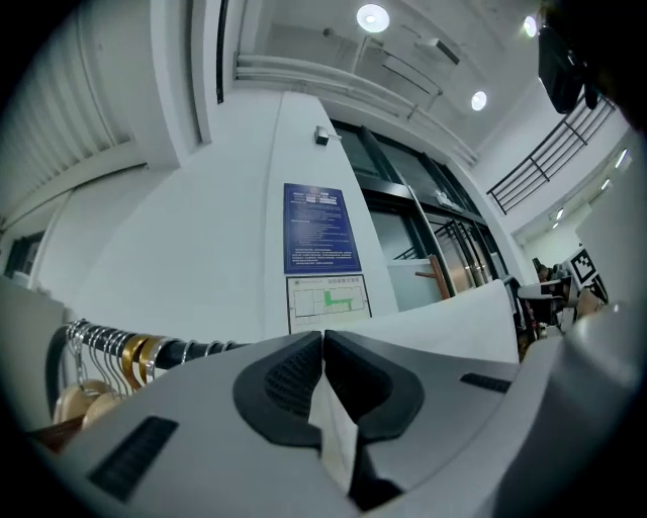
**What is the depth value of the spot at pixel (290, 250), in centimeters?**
55.5 cm

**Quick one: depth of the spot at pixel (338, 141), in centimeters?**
107.3 cm

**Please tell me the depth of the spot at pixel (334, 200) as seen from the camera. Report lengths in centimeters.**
72.7 cm

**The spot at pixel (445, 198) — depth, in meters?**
1.733 m

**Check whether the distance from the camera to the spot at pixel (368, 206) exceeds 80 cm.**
yes

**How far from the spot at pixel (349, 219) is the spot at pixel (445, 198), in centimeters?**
202.3 cm

